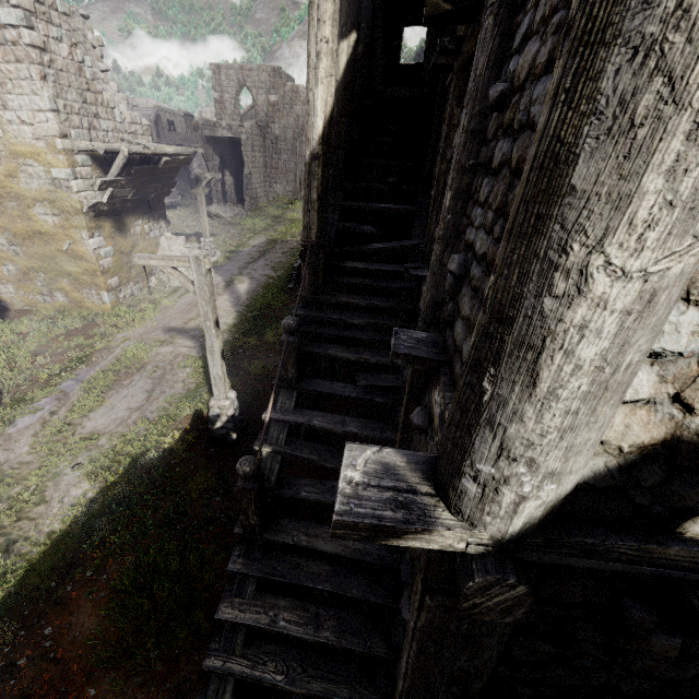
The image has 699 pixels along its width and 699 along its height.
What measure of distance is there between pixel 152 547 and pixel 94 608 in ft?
3.69

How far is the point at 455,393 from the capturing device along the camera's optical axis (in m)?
1.64

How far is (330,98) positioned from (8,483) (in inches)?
402

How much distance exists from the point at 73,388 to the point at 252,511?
9222 mm

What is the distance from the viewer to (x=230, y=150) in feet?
108

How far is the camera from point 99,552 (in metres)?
6.65

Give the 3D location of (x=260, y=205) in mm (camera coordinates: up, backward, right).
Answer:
(13176, -32062, -8166)

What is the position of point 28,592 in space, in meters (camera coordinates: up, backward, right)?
(-4.18, -6.01, -5.51)

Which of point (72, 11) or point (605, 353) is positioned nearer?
point (605, 353)

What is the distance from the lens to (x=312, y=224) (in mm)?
6016

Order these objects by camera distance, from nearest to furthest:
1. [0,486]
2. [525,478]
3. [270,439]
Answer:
[525,478] < [270,439] < [0,486]

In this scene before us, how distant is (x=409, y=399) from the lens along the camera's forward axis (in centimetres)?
427

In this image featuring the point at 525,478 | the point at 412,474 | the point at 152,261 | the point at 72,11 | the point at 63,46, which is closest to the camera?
the point at 525,478

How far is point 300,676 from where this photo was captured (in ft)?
14.3

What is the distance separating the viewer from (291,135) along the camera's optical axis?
3256cm

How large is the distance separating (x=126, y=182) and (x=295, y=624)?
52.7 feet

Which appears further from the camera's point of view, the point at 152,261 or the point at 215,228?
the point at 215,228

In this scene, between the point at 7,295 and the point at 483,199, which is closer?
the point at 483,199

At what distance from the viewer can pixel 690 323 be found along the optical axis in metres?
1.18

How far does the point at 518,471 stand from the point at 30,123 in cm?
1752

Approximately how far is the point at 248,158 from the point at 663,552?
34.2 metres

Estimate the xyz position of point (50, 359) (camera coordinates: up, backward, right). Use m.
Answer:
(-0.36, -12.10, -10.34)

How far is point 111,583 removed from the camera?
610 centimetres
